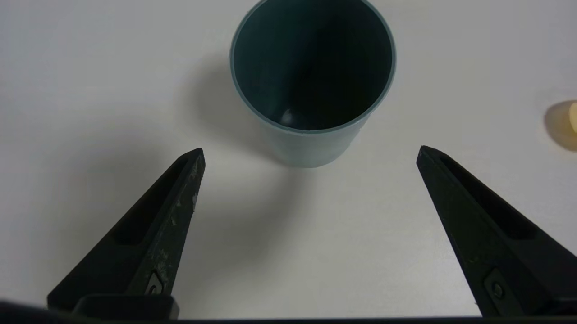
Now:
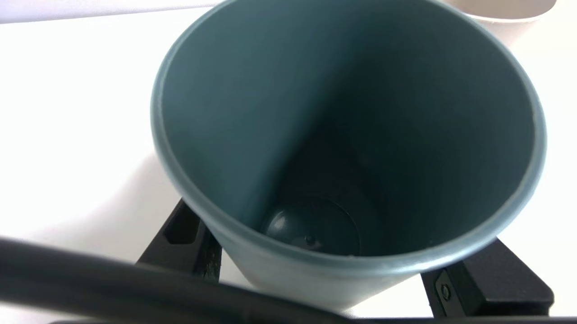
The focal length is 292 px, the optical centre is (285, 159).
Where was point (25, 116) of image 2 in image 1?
[92, 56]
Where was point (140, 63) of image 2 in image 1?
out of view
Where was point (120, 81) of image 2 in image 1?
[150, 14]
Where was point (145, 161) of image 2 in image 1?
[190, 80]
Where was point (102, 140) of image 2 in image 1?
[155, 68]
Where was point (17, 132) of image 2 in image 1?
[94, 69]
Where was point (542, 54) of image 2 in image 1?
out of view
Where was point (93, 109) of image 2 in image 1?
[139, 43]
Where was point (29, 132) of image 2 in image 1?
[102, 68]
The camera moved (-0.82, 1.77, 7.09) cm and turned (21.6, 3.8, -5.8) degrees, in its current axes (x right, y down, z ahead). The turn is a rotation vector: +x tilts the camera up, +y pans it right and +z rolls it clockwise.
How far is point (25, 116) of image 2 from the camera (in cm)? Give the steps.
Same point in image 1: (92, 56)
Lens distortion: small
Corrected for the turn = (92, 56) rotated by (-21.6, -3.8, 5.8) degrees = (84, 149)
Parallax in x = 84 - 25 = 59 px
Pixels from centre = 84 - 285 = -201 px
Depth = (focal length * move right - pixels from centre * move ahead) / parallax = (292 * (-0.82) - (-201) * 7.09) / 59 = (-239.44 - (-1425.09)) / 59 = 1185.65 / 59 = 20.1 cm
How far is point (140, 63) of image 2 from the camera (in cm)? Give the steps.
Same point in image 1: out of view, so can't triangulate
Depth by eye ≈ 22.7 cm
